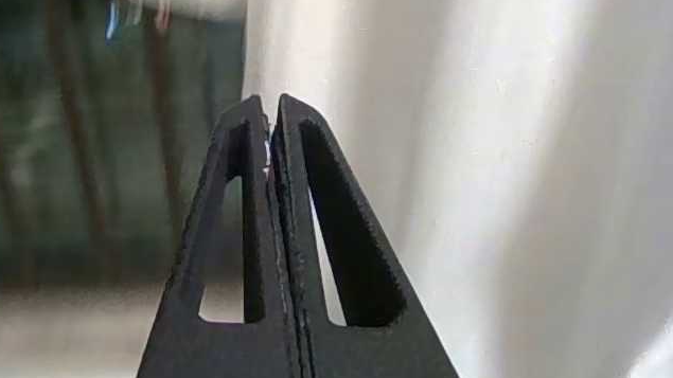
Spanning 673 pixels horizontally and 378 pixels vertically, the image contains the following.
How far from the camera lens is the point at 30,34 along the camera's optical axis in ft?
2.89

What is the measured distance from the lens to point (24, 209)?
109.6 centimetres

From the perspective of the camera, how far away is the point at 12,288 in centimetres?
120.7

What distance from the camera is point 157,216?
1.16 metres

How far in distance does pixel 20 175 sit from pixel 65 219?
0.12 meters

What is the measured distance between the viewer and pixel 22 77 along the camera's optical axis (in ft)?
3.04

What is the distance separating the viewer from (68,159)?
1.04 metres

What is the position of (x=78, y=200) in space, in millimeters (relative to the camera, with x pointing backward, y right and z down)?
(-1107, -432, 21)

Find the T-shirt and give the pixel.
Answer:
(535, 75)

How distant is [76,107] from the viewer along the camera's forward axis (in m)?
0.97

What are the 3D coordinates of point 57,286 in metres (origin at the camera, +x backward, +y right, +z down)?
(-1.222, -0.516, 0.183)

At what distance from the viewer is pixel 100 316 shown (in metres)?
1.19
